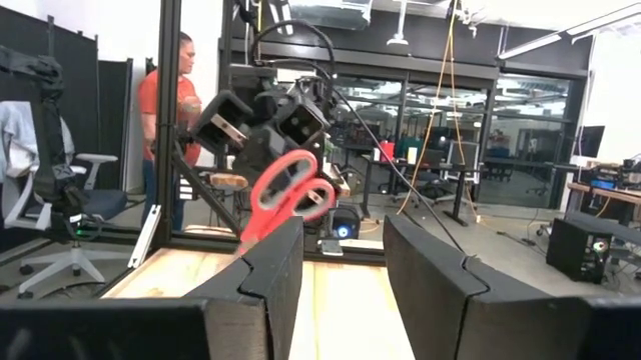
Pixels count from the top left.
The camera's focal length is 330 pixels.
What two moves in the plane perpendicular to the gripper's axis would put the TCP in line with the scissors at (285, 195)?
The gripper should go 40 mm to the left and 62 mm down.
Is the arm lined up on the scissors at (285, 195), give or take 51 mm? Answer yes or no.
No.
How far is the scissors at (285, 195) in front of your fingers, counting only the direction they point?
About 172 mm along the axis.
